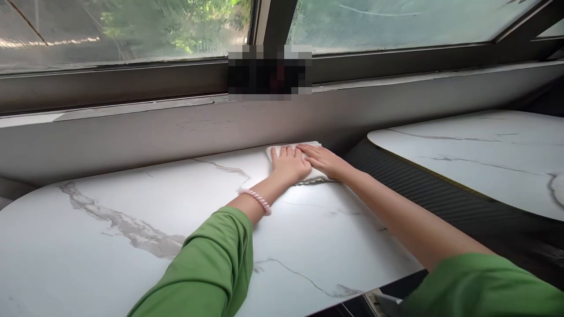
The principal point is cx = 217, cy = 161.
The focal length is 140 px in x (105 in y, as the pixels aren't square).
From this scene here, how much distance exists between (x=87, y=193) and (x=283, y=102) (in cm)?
55.3

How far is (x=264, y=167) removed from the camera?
0.378 metres

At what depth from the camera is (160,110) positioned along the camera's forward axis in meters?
0.287

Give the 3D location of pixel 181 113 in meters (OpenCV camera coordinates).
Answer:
(-0.077, -0.135, 0.298)

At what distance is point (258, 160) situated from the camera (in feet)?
1.332

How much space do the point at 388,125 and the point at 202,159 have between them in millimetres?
641

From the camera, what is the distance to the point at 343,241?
0.792 ft

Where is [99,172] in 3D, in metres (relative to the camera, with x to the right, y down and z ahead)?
(-0.318, 0.037, 0.377)

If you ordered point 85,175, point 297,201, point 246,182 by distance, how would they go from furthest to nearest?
point 85,175 > point 246,182 > point 297,201

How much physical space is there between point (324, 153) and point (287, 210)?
0.226 m

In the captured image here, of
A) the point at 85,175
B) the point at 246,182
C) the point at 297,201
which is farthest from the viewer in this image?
the point at 85,175

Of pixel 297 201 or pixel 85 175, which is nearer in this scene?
pixel 297 201

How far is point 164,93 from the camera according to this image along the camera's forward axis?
0.357m

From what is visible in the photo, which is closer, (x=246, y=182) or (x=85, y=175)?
(x=246, y=182)

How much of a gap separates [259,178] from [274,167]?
5.2cm

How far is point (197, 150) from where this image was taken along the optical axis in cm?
41.1

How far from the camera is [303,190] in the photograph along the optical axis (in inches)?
12.46

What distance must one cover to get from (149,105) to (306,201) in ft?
1.395

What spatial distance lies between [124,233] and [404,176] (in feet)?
2.462

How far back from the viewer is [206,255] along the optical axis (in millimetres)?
151

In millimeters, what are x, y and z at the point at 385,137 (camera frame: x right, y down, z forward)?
(551, -104, 462)

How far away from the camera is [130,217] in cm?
28.7
